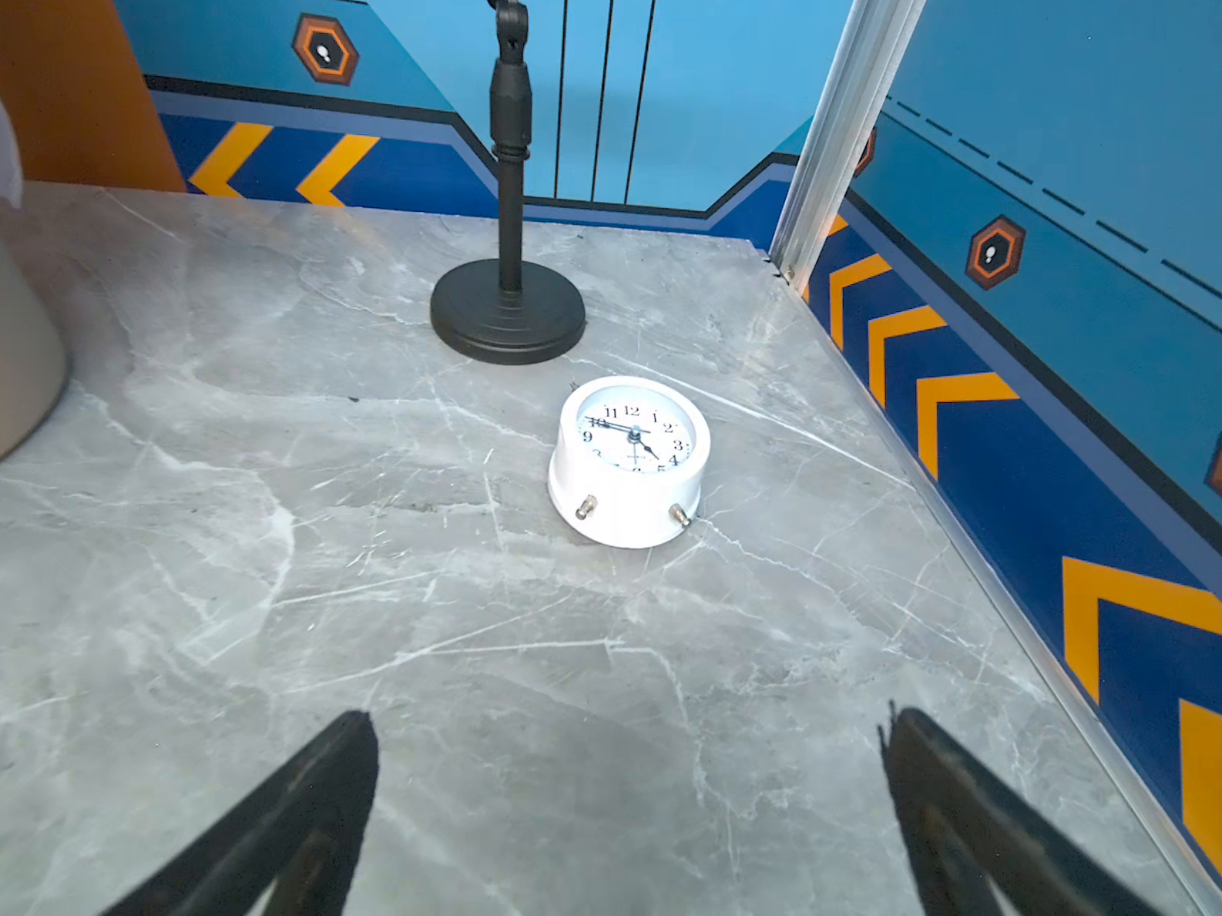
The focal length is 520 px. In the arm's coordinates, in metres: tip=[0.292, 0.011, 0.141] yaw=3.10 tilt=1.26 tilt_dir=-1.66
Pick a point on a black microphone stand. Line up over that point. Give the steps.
Black microphone stand: pixel (507, 313)
Where the gripper would land: (571, 865)
Gap right in the picture: about -0.069 m
Gap up in the picture: about 0.291 m
Picture right, in the arm's axes = (cos(yaw), sin(yaw)) = (cos(3.10), sin(3.10)) = (-0.999, 0.042)
Picture up, in the arm's axes = (-sin(yaw), cos(yaw)) = (-0.042, -0.999)
Move = gap right * picture right + gap up * picture up = -0.069 * (-0.999, 0.042) + 0.291 * (-0.042, -0.999) = (0.057, -0.294) m
Target = tip + move = (0.292, 0.011) + (0.057, -0.294) = (0.349, -0.283) m
Length of the move = sqrt(0.057^2 + (-0.294)^2) = 0.299 m
Lined up before the move (within 0.02 m)? 0.299 >= 0.02, so no
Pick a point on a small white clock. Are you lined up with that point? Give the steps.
Small white clock: pixel (634, 455)
Where the gripper would land: (571, 865)
Gap right in the picture: about 0.018 m
Gap up in the picture: about 0.155 m
Picture right, in the arm's axes = (cos(yaw), sin(yaw)) = (cos(3.10), sin(3.10)) = (-0.999, 0.042)
Picture up, in the arm's axes = (-sin(yaw), cos(yaw)) = (-0.042, -0.999)
Move = gap right * picture right + gap up * picture up = 0.018 * (-0.999, 0.042) + 0.155 * (-0.042, -0.999) = (-0.024, -0.154) m
Target = tip + move = (0.292, 0.011) + (-0.024, -0.154) = (0.268, -0.143) m
Length of the move = sqrt((-0.024)^2 + (-0.154)^2) = 0.156 m
Lined up (within 0.02 m)? 0.156 >= 0.02, so no
